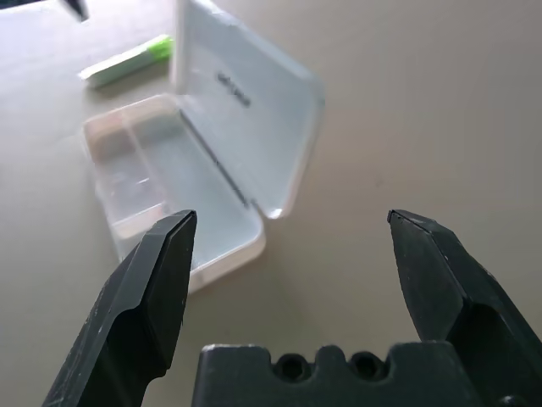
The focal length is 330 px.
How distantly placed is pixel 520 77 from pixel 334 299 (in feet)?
0.972

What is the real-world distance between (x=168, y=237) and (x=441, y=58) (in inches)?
14.50

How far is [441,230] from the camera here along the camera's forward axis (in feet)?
0.309

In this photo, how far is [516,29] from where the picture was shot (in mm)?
376

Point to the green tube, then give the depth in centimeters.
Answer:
(128, 62), 38.3 centimeters

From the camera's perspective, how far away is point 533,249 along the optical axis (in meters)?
0.193

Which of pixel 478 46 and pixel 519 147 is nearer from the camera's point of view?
pixel 519 147

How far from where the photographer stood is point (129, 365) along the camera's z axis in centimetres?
7.6

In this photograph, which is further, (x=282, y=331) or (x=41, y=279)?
(x=41, y=279)

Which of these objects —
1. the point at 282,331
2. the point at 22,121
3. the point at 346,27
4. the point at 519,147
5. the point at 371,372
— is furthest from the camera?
the point at 346,27

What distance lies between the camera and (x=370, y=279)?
7.51 inches

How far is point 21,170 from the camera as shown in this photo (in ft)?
0.933

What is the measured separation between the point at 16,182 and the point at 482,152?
374 mm

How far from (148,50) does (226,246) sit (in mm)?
305

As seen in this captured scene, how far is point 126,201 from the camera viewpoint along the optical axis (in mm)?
247

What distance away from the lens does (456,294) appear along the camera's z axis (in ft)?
0.254

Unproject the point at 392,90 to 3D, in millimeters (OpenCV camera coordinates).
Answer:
(123, -109, 316)

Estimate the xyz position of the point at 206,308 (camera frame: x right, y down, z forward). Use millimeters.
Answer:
(-33, 59, 188)
